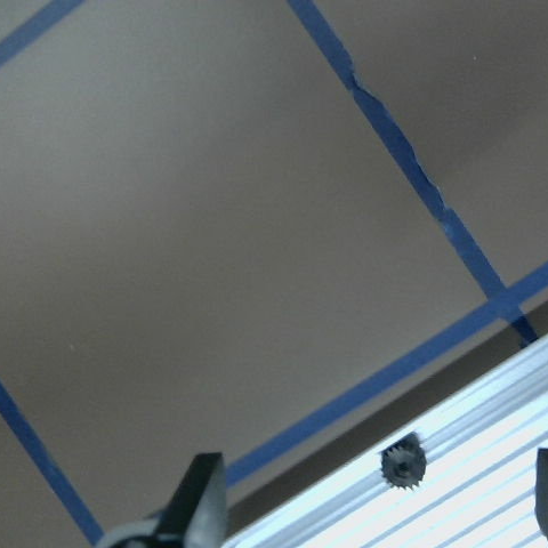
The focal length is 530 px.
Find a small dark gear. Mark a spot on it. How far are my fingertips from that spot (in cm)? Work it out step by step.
Where the fingertips would meet: pixel (377, 465), depth ≈ 16.0 cm
Small dark gear: pixel (402, 459), depth ≈ 24.8 cm
Ahead = object depth - fingertip depth = 24.8 - 16.0 = 8.8 cm
Right of the fingertips ≈ 1.8 cm
Down from the fingertips ≈ 2.9 cm
Total distance = sqrt(ahead^2 + right^2 + down^2) = sqrt(8.8^2 + 1.8^2 + 2.9^2) = 9.4 cm
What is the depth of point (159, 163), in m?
0.261
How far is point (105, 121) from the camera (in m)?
0.262
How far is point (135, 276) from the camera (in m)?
0.266
